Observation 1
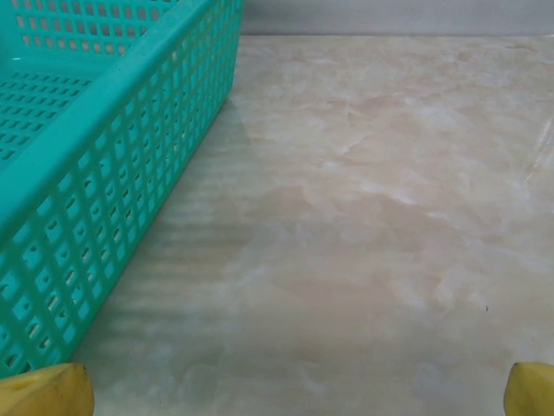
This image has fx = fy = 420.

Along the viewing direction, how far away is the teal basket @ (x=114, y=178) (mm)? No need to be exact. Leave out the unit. 167
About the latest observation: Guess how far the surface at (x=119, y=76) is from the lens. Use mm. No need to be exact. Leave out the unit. 135
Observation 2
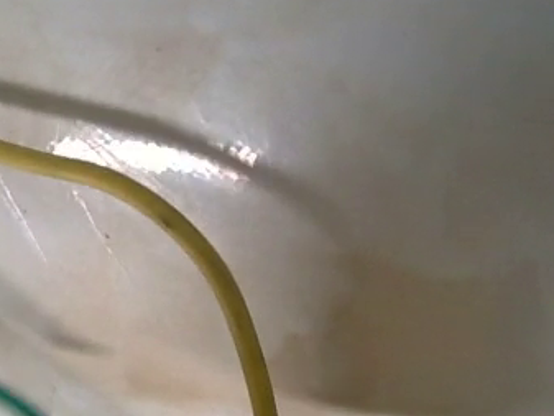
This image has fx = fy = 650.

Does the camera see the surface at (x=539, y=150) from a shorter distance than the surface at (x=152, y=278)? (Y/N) Y.
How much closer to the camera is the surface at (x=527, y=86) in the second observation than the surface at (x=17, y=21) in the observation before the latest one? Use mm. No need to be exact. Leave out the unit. 271
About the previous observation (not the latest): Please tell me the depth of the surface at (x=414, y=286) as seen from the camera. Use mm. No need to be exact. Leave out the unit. 200
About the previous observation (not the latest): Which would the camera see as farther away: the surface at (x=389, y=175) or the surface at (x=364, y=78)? surface at (x=364, y=78)
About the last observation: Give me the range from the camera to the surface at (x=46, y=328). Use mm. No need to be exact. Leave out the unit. 107
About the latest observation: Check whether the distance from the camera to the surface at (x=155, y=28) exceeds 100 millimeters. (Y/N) N.
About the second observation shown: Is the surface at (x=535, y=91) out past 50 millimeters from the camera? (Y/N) Y.
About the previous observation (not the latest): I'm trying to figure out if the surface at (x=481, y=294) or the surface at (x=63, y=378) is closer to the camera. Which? surface at (x=63, y=378)
